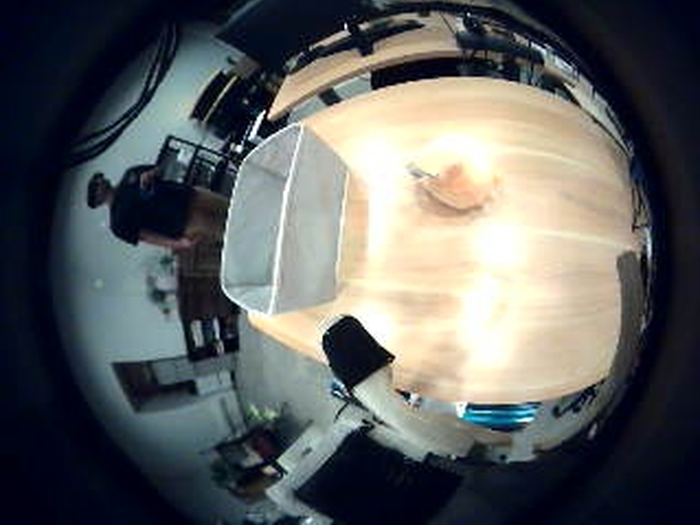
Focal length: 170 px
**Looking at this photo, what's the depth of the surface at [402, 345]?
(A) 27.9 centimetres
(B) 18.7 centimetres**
A

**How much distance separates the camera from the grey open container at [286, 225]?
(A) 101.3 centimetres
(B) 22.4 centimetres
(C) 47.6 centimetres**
B

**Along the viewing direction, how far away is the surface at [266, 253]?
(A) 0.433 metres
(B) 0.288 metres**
A

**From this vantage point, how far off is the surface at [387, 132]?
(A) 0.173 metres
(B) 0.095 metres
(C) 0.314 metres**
C

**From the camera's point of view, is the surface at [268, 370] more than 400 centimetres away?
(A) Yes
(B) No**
B

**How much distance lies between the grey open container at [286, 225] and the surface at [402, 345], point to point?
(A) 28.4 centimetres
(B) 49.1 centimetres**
A

